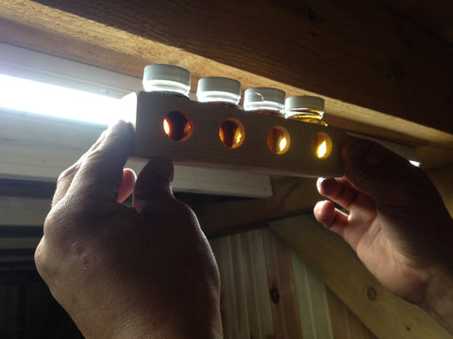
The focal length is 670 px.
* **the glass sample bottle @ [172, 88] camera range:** 0.470m
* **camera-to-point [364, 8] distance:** 0.718m
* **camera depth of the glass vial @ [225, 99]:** 0.494m
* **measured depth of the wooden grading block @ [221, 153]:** 0.479m
